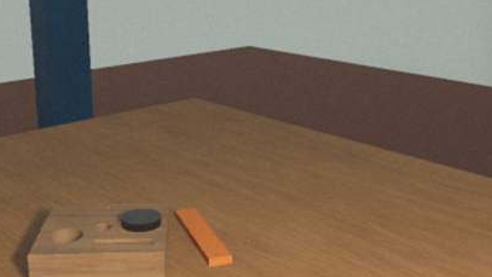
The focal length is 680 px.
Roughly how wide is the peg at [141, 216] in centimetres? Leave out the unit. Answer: 4.0
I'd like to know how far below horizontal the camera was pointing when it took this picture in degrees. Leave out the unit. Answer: 17
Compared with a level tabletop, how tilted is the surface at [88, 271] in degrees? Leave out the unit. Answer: 90
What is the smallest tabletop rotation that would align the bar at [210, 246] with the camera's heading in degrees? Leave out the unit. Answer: 21
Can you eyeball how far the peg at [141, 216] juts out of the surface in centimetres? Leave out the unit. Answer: 0.8
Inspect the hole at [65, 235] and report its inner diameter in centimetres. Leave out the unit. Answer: 3.3
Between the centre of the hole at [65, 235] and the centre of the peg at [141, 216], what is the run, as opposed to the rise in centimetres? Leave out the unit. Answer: 7.4
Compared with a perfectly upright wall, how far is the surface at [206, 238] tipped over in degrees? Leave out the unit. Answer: 90
